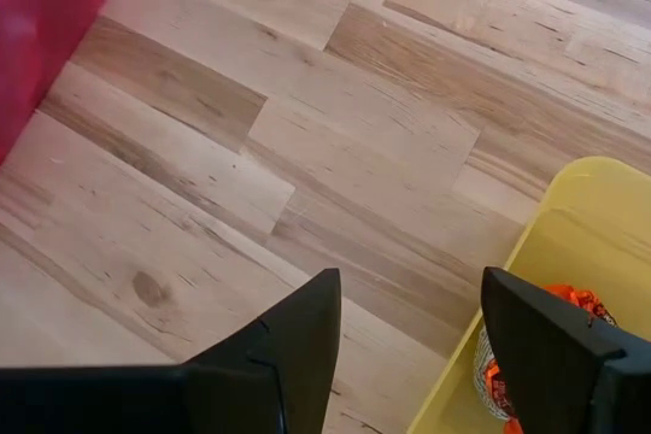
Compared with the jaws, is the yellow tray at <622, 239> on the left or the right? Right
From the fingertips, how far forward (along the gripper axis) is the yellow tray at <622, 239>? Roughly is fine. Don't use digits. Ten centimetres
